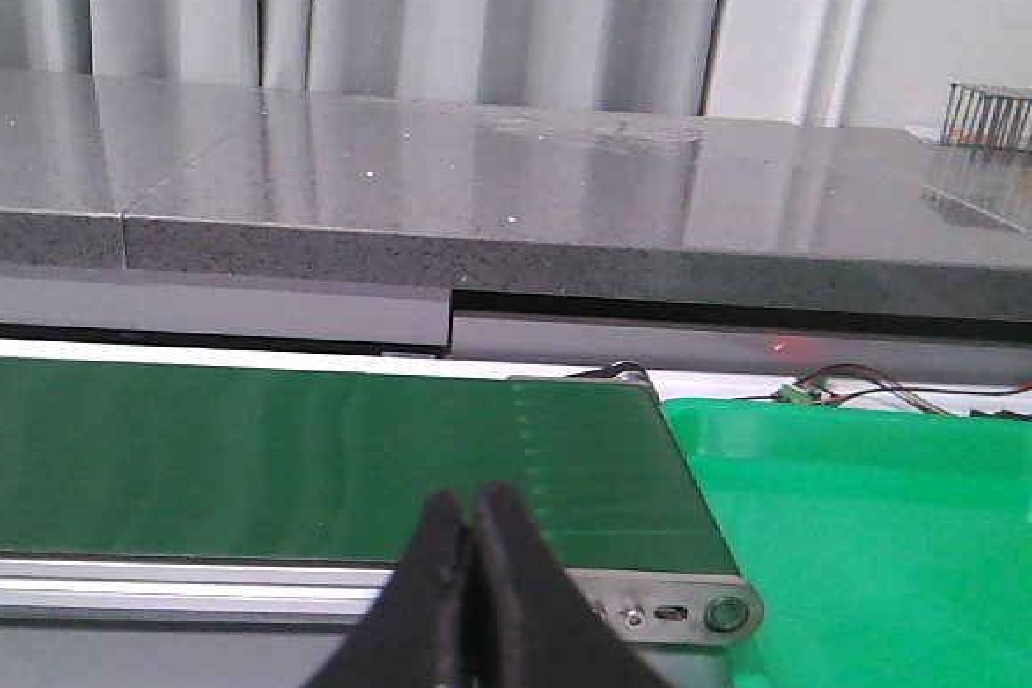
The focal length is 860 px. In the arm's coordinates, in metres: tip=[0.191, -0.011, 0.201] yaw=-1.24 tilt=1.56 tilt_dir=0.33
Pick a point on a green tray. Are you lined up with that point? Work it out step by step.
Green tray: at (877, 528)
Going straight down, the gripper lands: below the image
Error right in the image: about 0.226 m
Error up in the image: about 0.301 m
Image right, in the arm's axes = (cos(yaw), sin(yaw)) = (cos(-1.24), sin(-1.24)) = (0.325, -0.946)
Image up, in the arm's axes = (-sin(yaw), cos(yaw)) = (0.946, 0.325)
Move = error right * image right + error up * image up = 0.226 * (0.325, -0.946) + 0.301 * (0.946, 0.325) = (0.358, -0.116) m
Goal = tip + move = (0.191, -0.011) + (0.358, -0.116) = (0.549, -0.127) m
Distance to move = sqrt(0.358^2 + (-0.116)^2) = 0.376 m
Lined up (within 0.02 m)? 0.376 >= 0.02, so no
